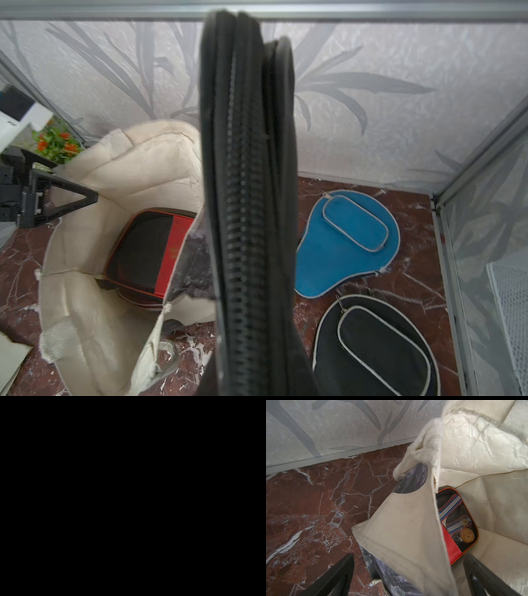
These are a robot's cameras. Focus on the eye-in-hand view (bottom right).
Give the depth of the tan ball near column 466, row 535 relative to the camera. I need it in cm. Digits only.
31.4

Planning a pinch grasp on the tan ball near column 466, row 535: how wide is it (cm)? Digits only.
3.9

